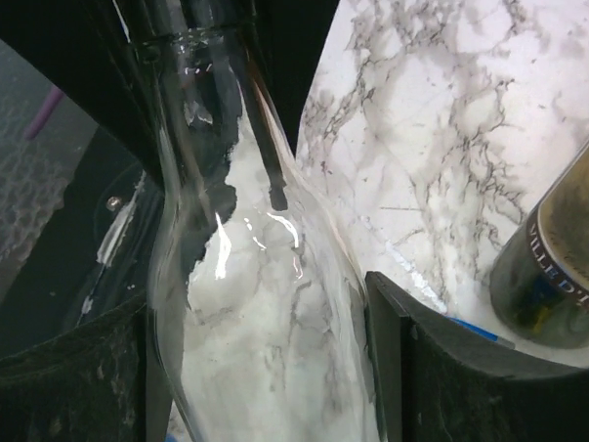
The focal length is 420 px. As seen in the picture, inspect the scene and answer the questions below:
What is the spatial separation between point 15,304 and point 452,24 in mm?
441

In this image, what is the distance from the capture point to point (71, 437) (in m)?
0.07

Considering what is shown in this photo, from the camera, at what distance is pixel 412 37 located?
40.4 centimetres

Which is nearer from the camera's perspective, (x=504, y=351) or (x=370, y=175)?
(x=504, y=351)

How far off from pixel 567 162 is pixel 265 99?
30.8cm

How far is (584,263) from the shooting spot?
17.6 centimetres

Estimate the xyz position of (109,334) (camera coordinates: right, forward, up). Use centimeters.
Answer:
(-3.9, 8.8, -2.4)

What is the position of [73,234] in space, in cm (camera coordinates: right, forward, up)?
(-16.6, 31.7, -1.0)

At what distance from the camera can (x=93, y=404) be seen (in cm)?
7.4

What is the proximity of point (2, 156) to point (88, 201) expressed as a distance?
10.3 cm

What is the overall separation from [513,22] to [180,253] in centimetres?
43.5

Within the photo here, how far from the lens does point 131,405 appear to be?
0.301 ft

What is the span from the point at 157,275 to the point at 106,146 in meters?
0.30

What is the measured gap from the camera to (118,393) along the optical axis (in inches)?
3.37

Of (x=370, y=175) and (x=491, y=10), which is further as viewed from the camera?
(x=491, y=10)

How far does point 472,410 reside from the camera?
0.205 ft

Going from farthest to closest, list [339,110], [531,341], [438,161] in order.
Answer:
1. [339,110]
2. [438,161]
3. [531,341]

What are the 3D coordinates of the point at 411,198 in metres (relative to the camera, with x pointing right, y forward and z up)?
(0.087, 0.315, 0.017)

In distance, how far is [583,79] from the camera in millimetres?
361

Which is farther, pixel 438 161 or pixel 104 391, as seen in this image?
pixel 438 161

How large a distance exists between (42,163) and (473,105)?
0.37 m

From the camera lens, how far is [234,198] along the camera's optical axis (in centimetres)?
9.1

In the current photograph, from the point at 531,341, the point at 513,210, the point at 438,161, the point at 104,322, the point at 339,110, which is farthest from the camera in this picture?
the point at 339,110
